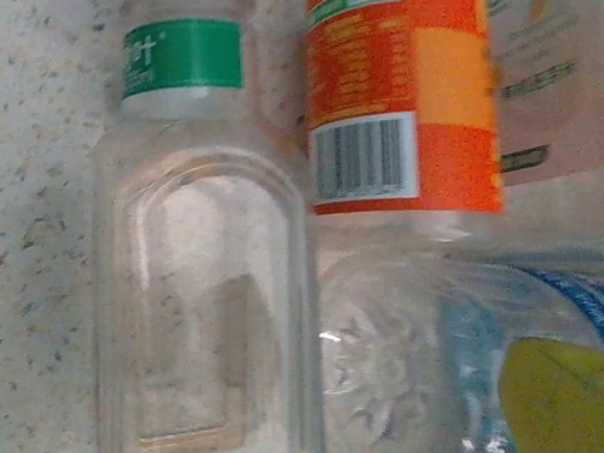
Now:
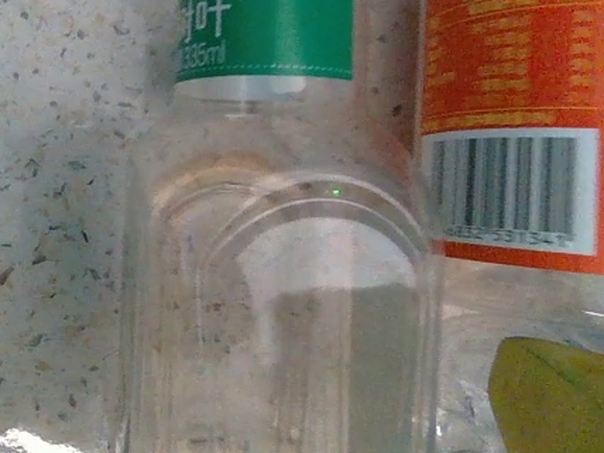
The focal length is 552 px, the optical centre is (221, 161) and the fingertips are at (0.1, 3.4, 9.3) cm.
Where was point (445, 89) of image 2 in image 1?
[320, 96]
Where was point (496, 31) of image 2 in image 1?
[346, 52]
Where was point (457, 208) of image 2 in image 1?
[332, 177]
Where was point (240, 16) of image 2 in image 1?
[162, 49]
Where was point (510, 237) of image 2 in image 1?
[364, 192]
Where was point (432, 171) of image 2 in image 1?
[316, 155]
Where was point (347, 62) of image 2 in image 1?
[238, 76]
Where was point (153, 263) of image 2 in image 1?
[114, 242]
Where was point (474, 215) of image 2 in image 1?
[342, 180]
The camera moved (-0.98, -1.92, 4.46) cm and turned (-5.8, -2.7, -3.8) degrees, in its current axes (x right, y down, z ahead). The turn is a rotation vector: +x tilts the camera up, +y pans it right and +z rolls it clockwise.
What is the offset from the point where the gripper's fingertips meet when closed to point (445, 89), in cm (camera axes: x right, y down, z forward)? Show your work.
In image 1: (320, 96)
Lens distortion: small
Without the rotation = (320, 96) rotated by (5.8, 2.7, 3.8) degrees = (355, 45)
Disparity in x = 355 - 445 = -90 px
Pixels from centre = 355 - 221 = 134 px
Depth = (focal length * move right - pixels from centre * move ahead) / disparity = (552 * (-0.98) - 134 * 4.46) / (-90) = (-540.96 - 597.64) / (-90) = -1138.6 / (-90) = 12.7 cm
Right of the camera = (x - centre x) * depth / focal length = (445 - 221) * 12.7 / 552 = 5.2 cm
Down from the camera = (y - centre y) * depth / focal length = (89 - 161) * 12.7 / 552 = -1.7 cm
Offset = (right, down, depth) - fingertips = (5.2, -1.7, 12.7) - (0.1, 3.4, 9.3) = (5.1, -5.1, 3.4) cm
If I closed now, would that point be between the fingertips? no
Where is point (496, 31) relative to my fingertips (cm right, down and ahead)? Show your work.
In image 1: (346, 52)
Lens distortion: small
Without the rotation = (346, 52) rotated by (5.8, 2.7, 3.8) degrees = (386, 1)
Disparity in x = 386 - 496 = -110 px
Pixels from centre = 386 - 221 = 165 px
Depth = (focal length * move right - pixels from centre * move ahead) / disparity = (552 * (-0.98) - 165 * 4.46) / (-110) = (-540.96 - 735.9) / (-110) = -1276.86 / (-110) = 11.6 cm
Right of the camera = (x - centre x) * depth / focal length = (496 - 221) * 11.6 / 552 = 5.8 cm
Down from the camera = (y - centre y) * depth / focal length = (31 - 161) * 11.6 / 552 = -2.7 cm
Offset = (right, down, depth) - fingertips = (5.8, -2.7, 11.6) - (0.1, 3.4, 9.3) = (5.7, -6.1, 2.3) cm
If I closed now, would that point be between the fingertips? no
